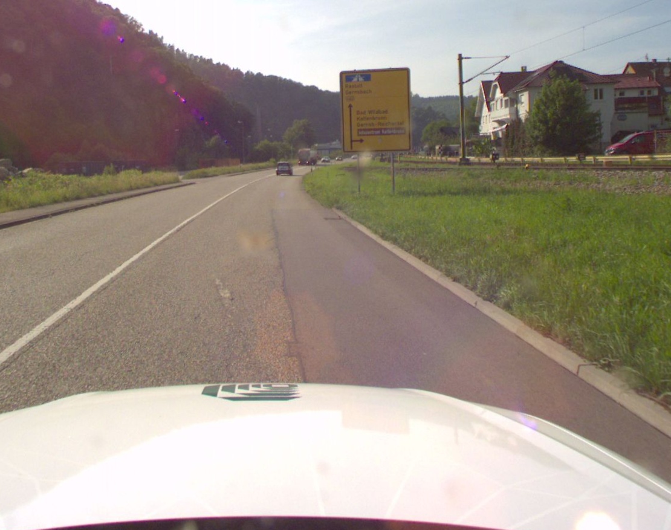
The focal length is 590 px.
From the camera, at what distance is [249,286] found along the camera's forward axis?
757 centimetres

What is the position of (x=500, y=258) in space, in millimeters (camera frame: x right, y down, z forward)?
(1955, -121, 7777)

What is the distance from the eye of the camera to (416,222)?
1218 cm

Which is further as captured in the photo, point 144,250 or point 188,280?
point 144,250

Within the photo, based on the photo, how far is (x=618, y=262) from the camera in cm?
687

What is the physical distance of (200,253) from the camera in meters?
10.1

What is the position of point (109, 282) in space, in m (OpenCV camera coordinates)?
(-2.98, 0.25, 7.43)

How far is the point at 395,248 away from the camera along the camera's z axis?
10.5 m

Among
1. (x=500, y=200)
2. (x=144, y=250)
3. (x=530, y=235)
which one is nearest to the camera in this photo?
(x=530, y=235)

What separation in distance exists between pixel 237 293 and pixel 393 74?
15980 mm

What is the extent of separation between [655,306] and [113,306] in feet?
16.5

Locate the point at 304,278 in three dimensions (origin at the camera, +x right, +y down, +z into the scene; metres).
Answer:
(-0.48, 0.16, 8.10)

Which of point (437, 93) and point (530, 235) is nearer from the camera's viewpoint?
point (530, 235)

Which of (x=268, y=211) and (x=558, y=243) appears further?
(x=268, y=211)

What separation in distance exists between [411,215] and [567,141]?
46290 mm

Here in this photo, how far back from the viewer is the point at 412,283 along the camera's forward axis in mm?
7982

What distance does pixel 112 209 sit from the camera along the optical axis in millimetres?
19450

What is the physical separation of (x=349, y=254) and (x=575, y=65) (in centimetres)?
7631

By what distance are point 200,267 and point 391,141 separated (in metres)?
14.1

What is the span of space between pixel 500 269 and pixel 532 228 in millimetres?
3396

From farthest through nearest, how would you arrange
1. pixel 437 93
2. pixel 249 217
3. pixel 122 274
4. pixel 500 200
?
pixel 437 93 → pixel 249 217 → pixel 500 200 → pixel 122 274

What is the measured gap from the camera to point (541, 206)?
13209 millimetres

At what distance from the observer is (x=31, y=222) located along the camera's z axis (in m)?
14.8
